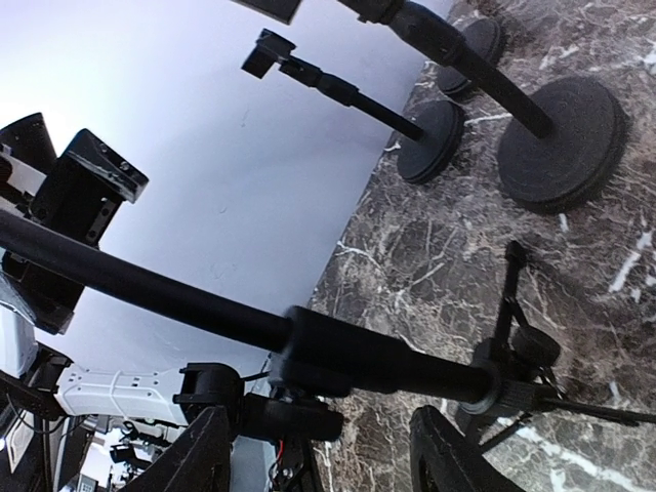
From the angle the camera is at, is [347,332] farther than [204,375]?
No

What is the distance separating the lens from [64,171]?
0.201 m

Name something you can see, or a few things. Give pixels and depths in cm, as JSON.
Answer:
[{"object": "pole", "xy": [379, 359], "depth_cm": 9.8}]

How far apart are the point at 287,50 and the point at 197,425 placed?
0.980 ft

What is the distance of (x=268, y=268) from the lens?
596 mm

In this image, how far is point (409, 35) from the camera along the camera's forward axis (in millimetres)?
162

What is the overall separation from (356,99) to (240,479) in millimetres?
618

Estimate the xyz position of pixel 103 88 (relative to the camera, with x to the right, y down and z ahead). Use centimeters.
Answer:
(-35.2, -25.8, 46.0)

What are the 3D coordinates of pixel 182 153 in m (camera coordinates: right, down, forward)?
(-0.215, -0.148, 0.516)

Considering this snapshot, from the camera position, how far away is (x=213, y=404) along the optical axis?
1.214 ft

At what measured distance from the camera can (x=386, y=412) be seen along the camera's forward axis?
278mm

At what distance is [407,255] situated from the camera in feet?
1.156

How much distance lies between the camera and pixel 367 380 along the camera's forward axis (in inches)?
3.85

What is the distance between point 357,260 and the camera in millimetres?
458

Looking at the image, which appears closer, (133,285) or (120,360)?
(133,285)

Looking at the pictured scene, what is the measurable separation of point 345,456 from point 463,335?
6.75 inches

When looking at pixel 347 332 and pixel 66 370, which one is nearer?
pixel 347 332

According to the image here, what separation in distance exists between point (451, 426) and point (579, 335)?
132mm
